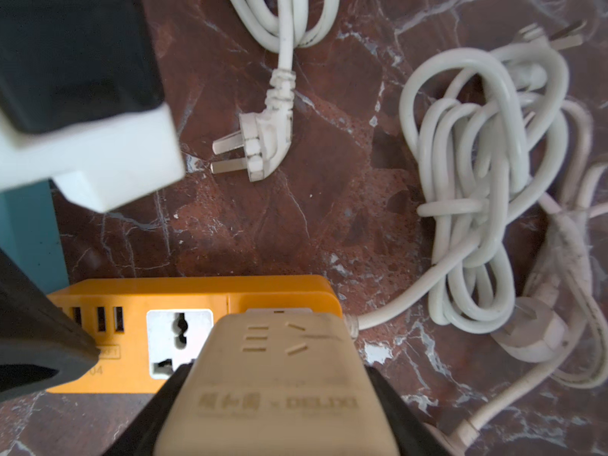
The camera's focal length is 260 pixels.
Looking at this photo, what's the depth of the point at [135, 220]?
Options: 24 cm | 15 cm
15 cm
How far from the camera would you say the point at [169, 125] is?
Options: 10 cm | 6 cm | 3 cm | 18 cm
6 cm
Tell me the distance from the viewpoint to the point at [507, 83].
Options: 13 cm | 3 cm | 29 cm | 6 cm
13 cm
